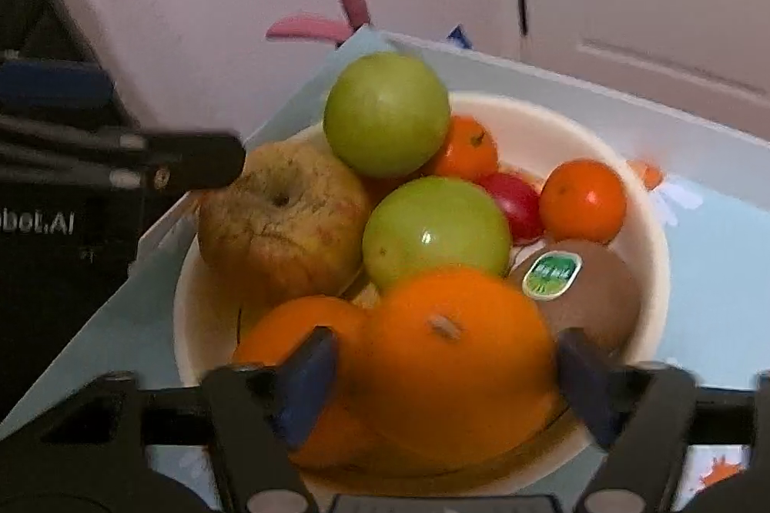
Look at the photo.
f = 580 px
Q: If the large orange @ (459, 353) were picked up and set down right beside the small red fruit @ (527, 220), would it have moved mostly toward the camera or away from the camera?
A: away from the camera
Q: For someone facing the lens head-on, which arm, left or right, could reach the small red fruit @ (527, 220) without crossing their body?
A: left
